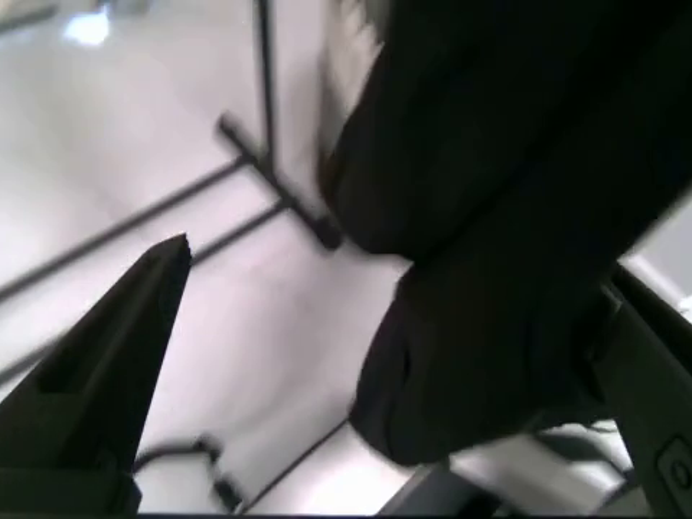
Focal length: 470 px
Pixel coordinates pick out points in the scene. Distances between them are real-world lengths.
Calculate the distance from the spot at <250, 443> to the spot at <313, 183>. About 523 mm.
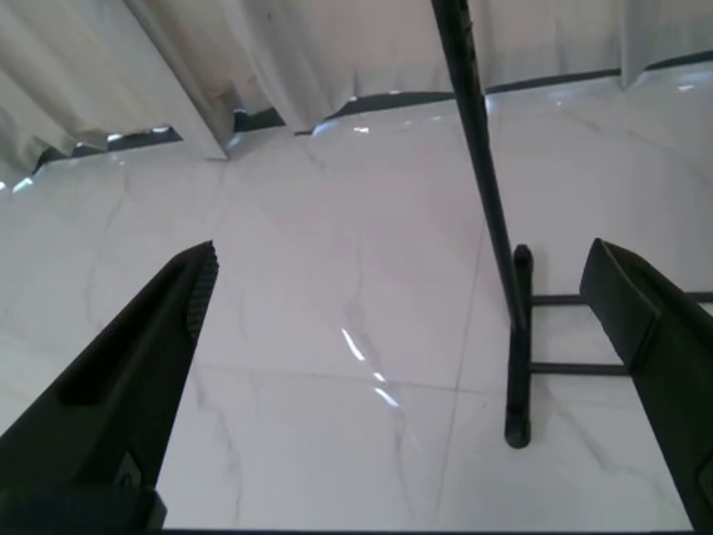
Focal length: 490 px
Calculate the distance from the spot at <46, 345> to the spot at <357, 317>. About 954 mm.
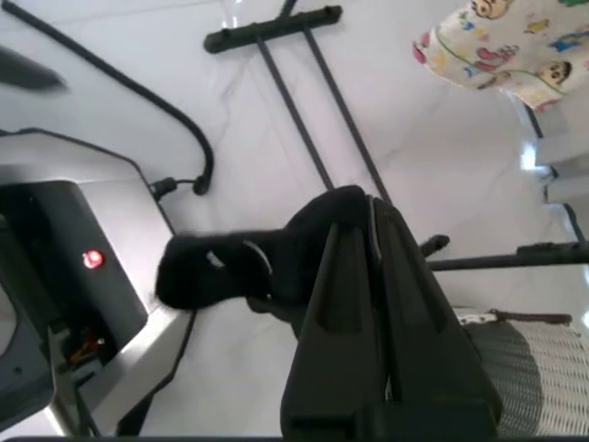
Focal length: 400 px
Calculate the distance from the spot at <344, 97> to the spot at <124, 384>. About 852 mm.
